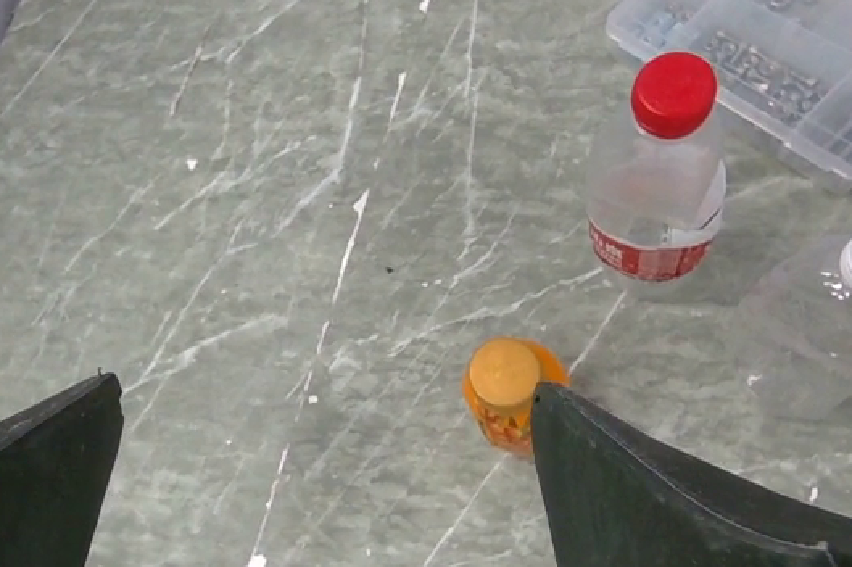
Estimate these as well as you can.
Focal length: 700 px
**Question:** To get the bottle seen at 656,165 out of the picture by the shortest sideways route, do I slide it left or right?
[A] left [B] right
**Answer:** B

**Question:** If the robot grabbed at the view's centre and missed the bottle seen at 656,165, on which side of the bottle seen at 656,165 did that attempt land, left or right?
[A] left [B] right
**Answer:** A

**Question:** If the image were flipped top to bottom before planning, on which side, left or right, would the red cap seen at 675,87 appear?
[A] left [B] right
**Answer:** B

